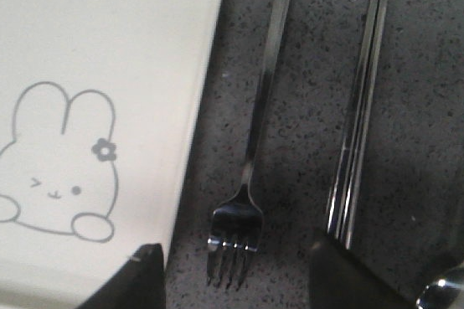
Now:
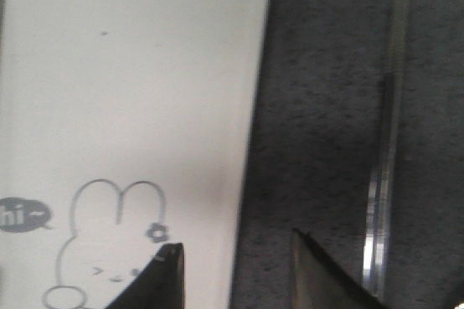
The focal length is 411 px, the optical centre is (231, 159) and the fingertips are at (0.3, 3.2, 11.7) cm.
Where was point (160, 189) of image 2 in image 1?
[111, 102]
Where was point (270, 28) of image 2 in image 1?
out of view
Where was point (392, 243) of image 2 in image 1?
[363, 197]
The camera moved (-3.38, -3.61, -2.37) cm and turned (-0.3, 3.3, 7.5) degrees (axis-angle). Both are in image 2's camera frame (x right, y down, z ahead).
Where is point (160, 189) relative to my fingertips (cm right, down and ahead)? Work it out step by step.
In image 1: (111, 102)
Lens distortion: small
Corrected for the turn = (111, 102) rotated by (0.3, -3.3, -7.5) degrees = (78, 117)
Shift in x = 78 − 160 = -82 px
Pixels from centre = 78 − 231 = -153 px
Depth = (focal length × move right − pixels from centre × move ahead) ÷ shift = (411 × (-3.38) − (-153) × (-2.37)) ÷ (-82) = (-1389.18 − 362.61) ÷ (-82) = -1751.79 ÷ (-82) = 21.4 cm
Right of the camera = (x − centre x) × depth ÷ focal length = (160 − 231) × 21.4 ÷ 411 = -3.7 cm
Down from the camera = (y − centre y) × depth ÷ focal length = (189 − 159) × 21.4 ÷ 411 = 1.6 cm
From the fingertips = (right, down, depth) − fingertips = (-3.7, 1.6, 21.4) − (0.3, 3.2, 11.7) = (-4.0, -1.6, 9.7) cm
Would closing now pinch that exact spot? no
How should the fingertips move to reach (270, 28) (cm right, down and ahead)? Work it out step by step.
In image 1: out of view, so can't triangulate
Depth ≈ 22.0 cm
Right of the camera = (x − centre x) × depth ÷ focal length = (270 − 231) × 22.0 ÷ 411 = 2.1 cm
Down from the camera = (y − centre y) × depth ÷ focal length = (28 − 159) × 22.0 ÷ 411 = -7.0 cm
From the fingertips = (right, down, depth) − fingertips = (2.1, -7.0, 22.0) − (0.3, 3.2, 11.7) = (1.8, -10.2, 10.3) cm
Would closing now pinch that exact spot? no
